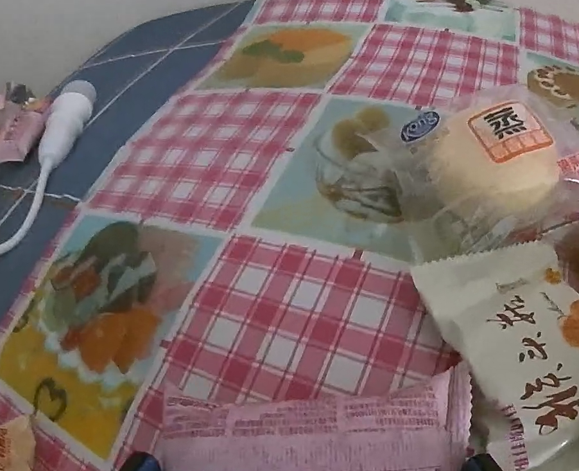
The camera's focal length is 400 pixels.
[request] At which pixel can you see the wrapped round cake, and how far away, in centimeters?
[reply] (487, 161), 14 cm
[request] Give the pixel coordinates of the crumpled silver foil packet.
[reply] This photo doesn't show any crumpled silver foil packet.
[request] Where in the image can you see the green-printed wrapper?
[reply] I don't see the green-printed wrapper anywhere in the frame.
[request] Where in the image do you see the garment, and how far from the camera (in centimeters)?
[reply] I don't see any garment in this image.
